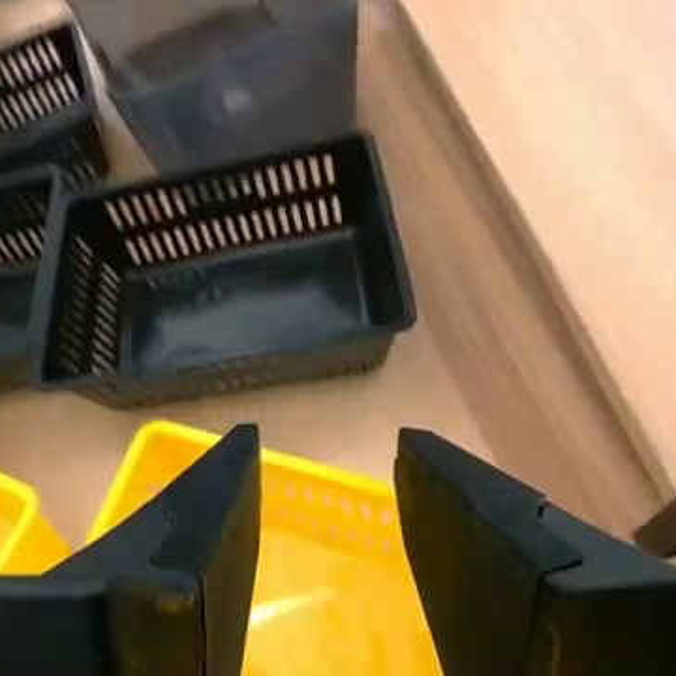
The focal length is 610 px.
The TCP must translate sideways to align with the black basket near <226, 288>, by 1.5 inches to the left.
The three-part move needed to put the fingertips on the yellow basket near <338, 622> is 0.5 inches to the right, 4.9 inches down and 3.2 inches forward.
The forward distance from the fingertips along the gripper's axis to the black basket near <226, 288> is 8.2 inches.
